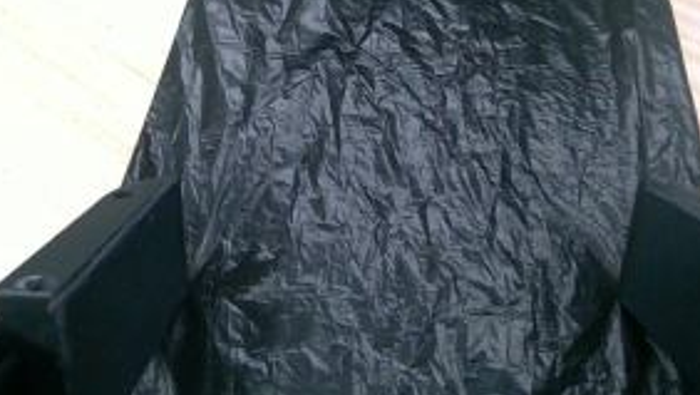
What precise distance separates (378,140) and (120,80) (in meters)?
0.062

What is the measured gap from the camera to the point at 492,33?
0.130 metres

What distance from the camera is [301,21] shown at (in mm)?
131

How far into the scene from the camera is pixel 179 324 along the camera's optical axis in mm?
102

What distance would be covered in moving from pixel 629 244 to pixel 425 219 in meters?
0.038

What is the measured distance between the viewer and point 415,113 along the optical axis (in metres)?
0.120

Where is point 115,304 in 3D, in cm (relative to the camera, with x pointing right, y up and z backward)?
(-2.9, -1.3, -6.7)

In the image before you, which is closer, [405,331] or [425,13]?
[405,331]

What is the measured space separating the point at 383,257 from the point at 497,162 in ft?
0.106

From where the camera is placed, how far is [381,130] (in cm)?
11.9

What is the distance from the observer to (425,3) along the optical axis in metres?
0.134

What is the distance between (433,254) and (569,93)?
0.168ft

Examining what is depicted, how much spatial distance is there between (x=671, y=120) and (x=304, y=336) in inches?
3.64

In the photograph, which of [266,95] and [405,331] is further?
[266,95]

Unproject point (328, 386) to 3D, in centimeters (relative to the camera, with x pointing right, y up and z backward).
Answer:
(-0.4, -3.3, -9.8)

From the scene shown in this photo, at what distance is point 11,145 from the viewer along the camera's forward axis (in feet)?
0.381

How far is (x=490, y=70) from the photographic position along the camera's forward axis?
0.125m

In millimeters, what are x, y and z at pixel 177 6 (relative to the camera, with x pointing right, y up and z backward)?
(-44, 49, -134)

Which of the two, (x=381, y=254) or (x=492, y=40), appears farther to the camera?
(x=492, y=40)

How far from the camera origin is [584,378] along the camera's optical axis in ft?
0.322

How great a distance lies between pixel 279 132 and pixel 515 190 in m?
0.052
